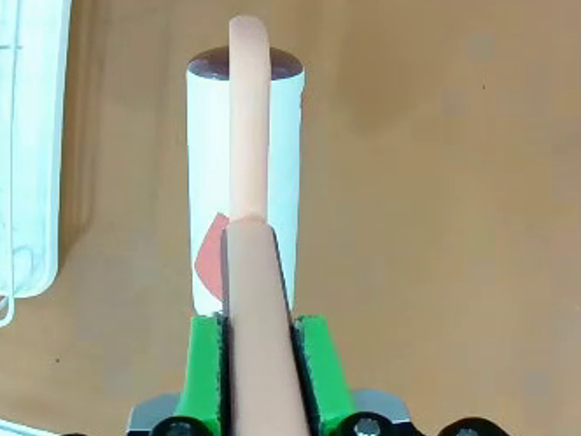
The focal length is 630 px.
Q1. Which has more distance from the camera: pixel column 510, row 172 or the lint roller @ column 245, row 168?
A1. pixel column 510, row 172

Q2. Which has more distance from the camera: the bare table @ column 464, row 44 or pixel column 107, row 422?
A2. pixel column 107, row 422

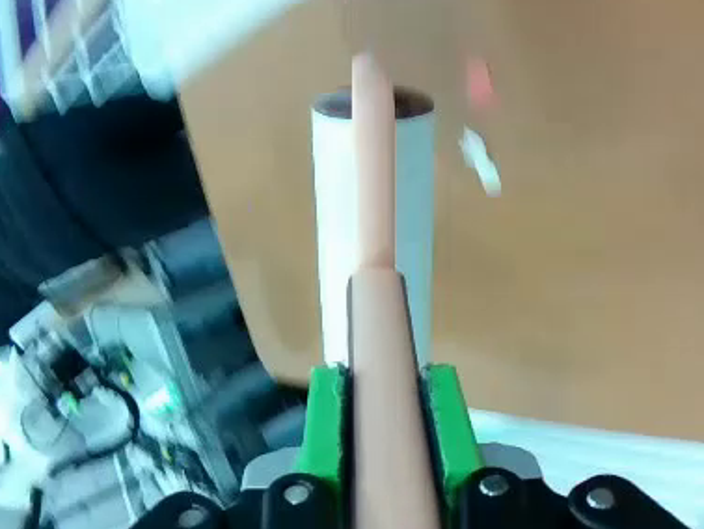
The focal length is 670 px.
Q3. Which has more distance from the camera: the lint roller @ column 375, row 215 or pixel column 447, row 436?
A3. the lint roller @ column 375, row 215

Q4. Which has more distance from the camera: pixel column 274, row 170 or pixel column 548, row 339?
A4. pixel column 274, row 170

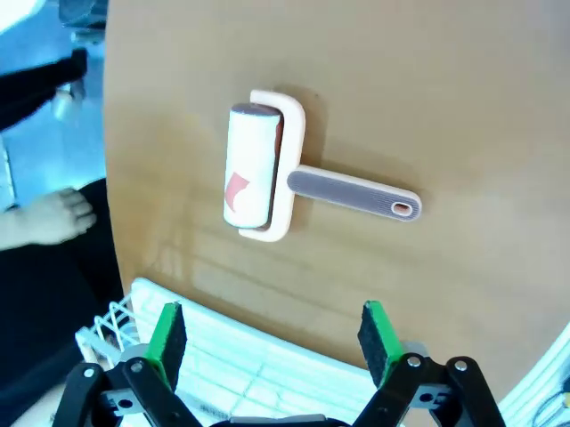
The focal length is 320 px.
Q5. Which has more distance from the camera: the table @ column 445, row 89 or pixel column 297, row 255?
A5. pixel column 297, row 255

